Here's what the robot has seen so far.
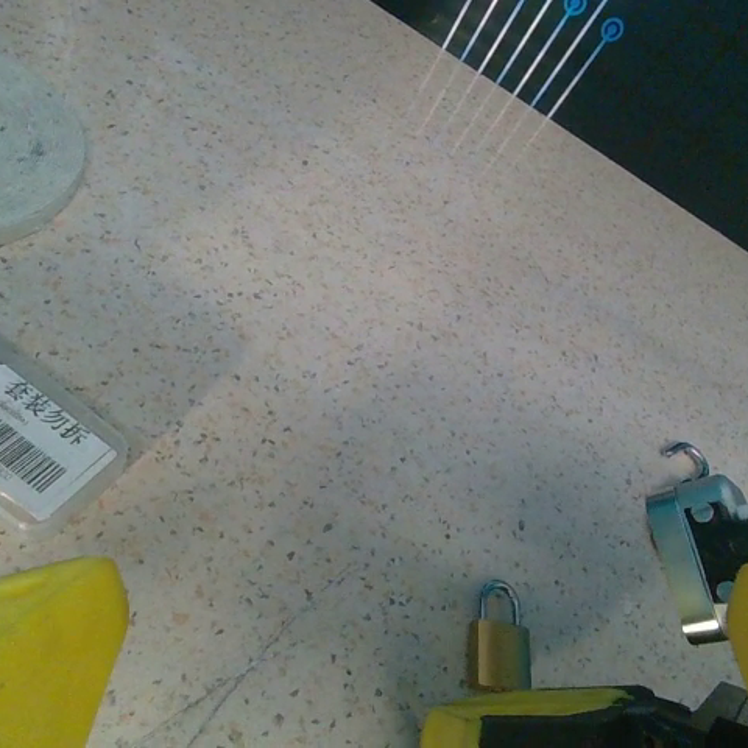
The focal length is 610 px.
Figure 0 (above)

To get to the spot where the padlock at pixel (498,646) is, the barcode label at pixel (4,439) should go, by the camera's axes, 15.8 cm right, 8.5 cm down and 4.8 cm forward.
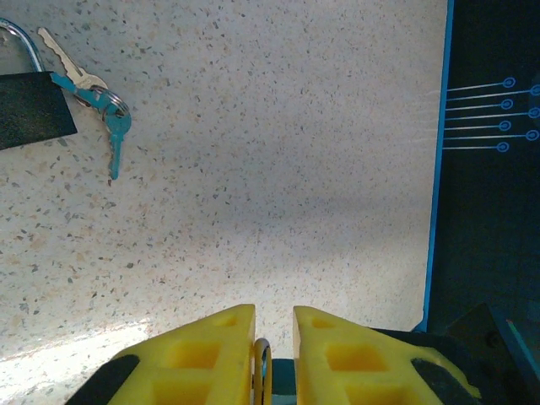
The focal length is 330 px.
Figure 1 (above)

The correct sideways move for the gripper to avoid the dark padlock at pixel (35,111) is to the right.
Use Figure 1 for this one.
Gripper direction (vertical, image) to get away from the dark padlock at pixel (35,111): down.
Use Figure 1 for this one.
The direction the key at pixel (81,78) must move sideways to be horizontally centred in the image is right.
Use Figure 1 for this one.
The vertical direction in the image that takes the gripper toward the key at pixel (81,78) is up.
